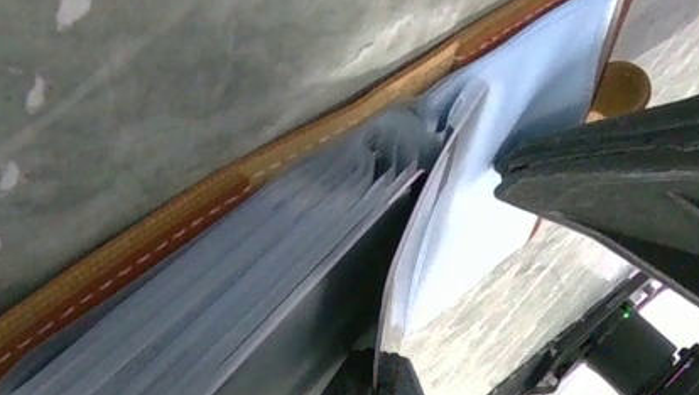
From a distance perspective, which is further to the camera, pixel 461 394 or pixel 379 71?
pixel 461 394

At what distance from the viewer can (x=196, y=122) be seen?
0.316 ft

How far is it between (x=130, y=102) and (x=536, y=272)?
0.807 feet

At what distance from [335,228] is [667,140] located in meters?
0.080

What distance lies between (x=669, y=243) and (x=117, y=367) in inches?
5.34

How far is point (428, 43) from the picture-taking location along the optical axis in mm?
123

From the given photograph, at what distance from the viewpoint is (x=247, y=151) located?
0.355 ft

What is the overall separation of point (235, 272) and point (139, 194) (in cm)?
1.6

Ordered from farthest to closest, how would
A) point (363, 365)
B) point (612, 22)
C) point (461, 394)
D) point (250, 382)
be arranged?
point (461, 394), point (612, 22), point (363, 365), point (250, 382)

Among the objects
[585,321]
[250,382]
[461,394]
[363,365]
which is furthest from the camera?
[585,321]

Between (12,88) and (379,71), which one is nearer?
(12,88)

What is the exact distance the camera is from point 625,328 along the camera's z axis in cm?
58.0

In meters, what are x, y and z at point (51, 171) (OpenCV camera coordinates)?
(-0.033, -0.003, 0.085)

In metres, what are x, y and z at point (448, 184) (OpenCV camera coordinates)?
(0.020, -0.002, 0.150)

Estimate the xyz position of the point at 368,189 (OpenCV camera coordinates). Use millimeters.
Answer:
(3, -1, 118)

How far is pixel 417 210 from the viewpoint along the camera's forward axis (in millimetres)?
130

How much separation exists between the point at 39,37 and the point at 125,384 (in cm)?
4.2

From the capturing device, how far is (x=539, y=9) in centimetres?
13.8

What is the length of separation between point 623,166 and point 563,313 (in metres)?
0.327

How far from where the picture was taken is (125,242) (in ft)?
0.323

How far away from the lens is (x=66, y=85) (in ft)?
0.260

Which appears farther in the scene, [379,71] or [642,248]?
[642,248]

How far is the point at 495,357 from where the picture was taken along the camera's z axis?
38.5 cm
